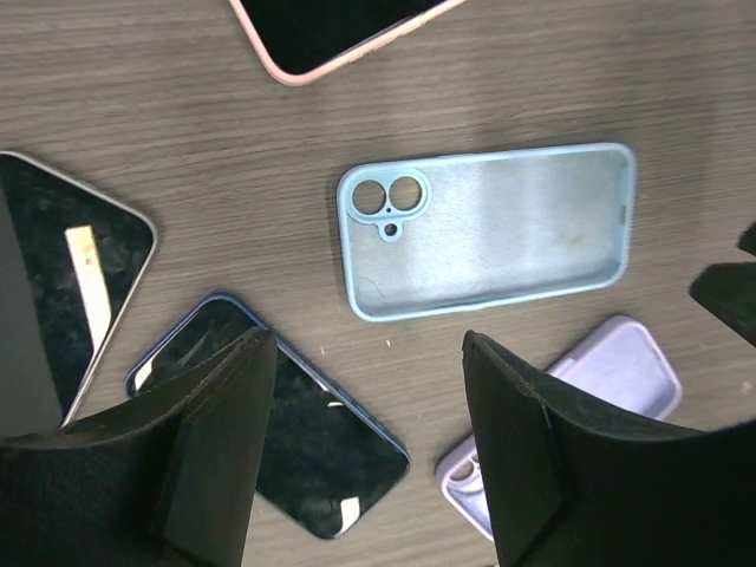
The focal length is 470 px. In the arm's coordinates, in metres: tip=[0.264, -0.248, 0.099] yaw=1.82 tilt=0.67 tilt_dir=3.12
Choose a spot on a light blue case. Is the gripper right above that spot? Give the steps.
Light blue case: pixel (504, 227)
Going straight down, the gripper lands at: (334, 282)
Error right in the picture ~ 0.088 m
Error up in the picture ~ 0.026 m
Picture right, in the arm's axes = (cos(yaw), sin(yaw)) = (cos(1.82), sin(1.82)) = (-0.247, 0.969)
Picture up, in the arm's axes = (-sin(yaw), cos(yaw)) = (-0.969, -0.247)
Move = error right * picture right + error up * picture up = 0.088 * (-0.247, 0.969) + 0.026 * (-0.969, -0.247) = (-0.047, 0.079) m
Goal = tip + move = (0.264, -0.248) + (-0.047, 0.079) = (0.217, -0.169) m
Length of the move = sqrt((-0.047)**2 + 0.079**2) = 0.092 m
Lined up (within 0.02 m)? 0.092 >= 0.02, so no
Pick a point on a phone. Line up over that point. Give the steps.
Phone: pixel (332, 461)
Going straight down, the gripper lands at: (334, 282)
Error right in the picture ~ -0.003 m
Error up in the picture ~ -0.098 m
Picture right, in the arm's axes = (cos(yaw), sin(yaw)) = (cos(1.82), sin(1.82)) = (-0.247, 0.969)
Picture up, in the arm's axes = (-sin(yaw), cos(yaw)) = (-0.969, -0.247)
Move = error right * picture right + error up * picture up = -0.003 * (-0.247, 0.969) + (-0.098) * (-0.969, -0.247) = (0.096, 0.021) m
Goal = tip + move = (0.264, -0.248) + (0.096, 0.021) = (0.360, -0.227) m
Length of the move = sqrt(0.096**2 + 0.021**2) = 0.098 m
Lined up before moving (within 0.02 m)? 0.098 >= 0.02, so no
